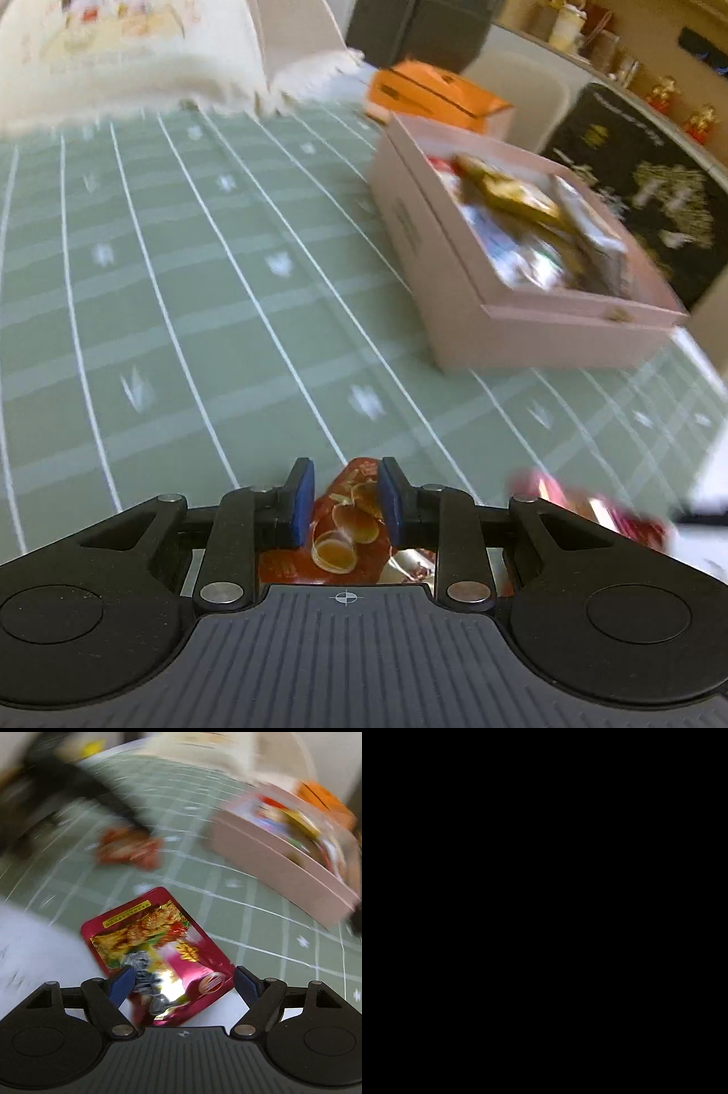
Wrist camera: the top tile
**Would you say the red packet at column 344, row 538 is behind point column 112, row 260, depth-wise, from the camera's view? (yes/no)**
No.

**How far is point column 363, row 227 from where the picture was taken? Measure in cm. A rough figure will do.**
28 centimetres or so.

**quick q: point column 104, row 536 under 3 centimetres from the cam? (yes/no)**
No.

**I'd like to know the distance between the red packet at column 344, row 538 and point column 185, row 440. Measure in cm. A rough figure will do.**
Close to 8 centimetres.

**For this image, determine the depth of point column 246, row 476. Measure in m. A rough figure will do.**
0.16 metres from the camera.

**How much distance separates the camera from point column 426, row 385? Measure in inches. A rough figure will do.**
I'd estimate 9 inches.

